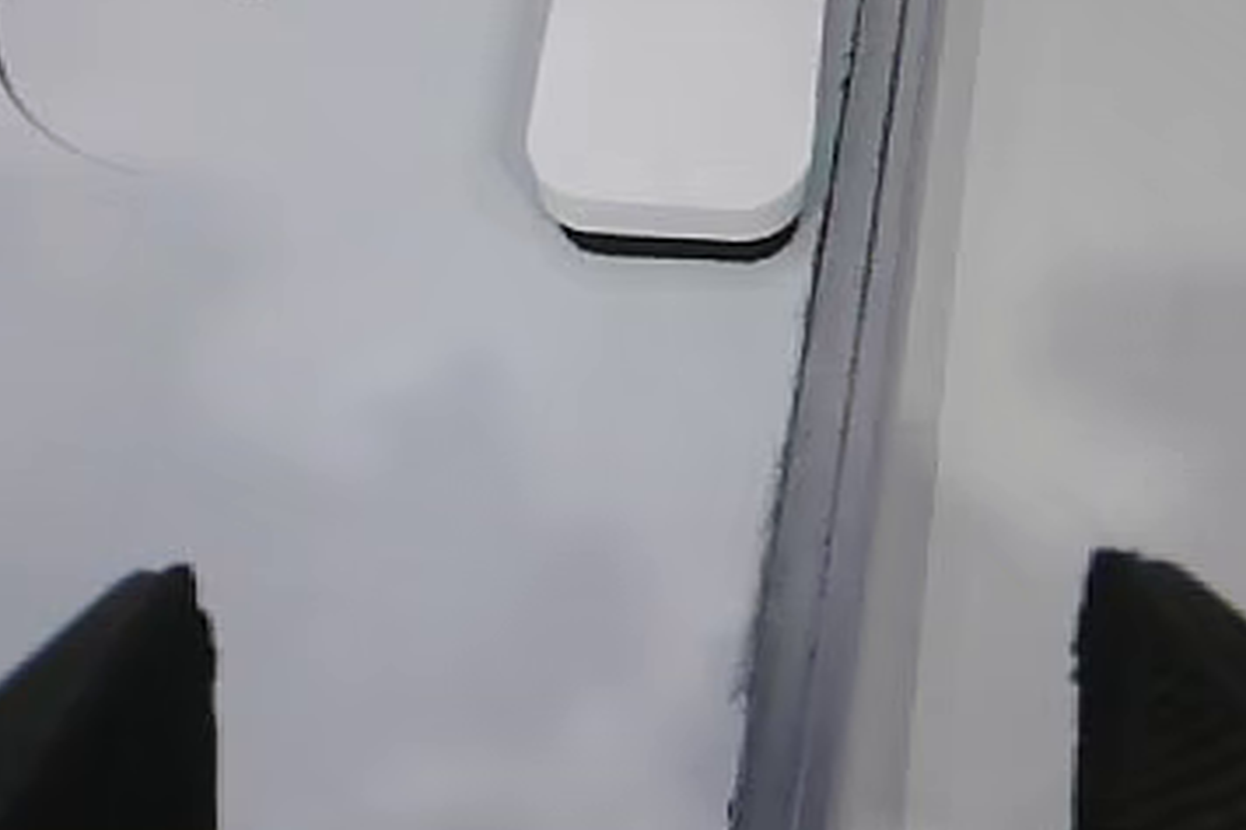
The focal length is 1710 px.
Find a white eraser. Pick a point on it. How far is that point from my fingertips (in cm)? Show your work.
Where the fingertips would meet: pixel (635, 674), depth ≈ 12.1 cm
White eraser: pixel (670, 124), depth ≈ 36.7 cm
Forward = object depth - fingertip depth = 36.7 - 12.1 = 24.6 cm
Right of the fingertips ≈ 0.5 cm
Down from the fingertips ≈ -6.6 cm
Straight-line distance = sqrt(forward^2 + right^2 + down^2) = sqrt(24.6^2 + 0.5^2 + (-6.6)^2) = 25.5 cm
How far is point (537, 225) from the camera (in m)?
0.385
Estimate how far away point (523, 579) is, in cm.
33.0
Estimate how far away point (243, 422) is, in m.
0.356
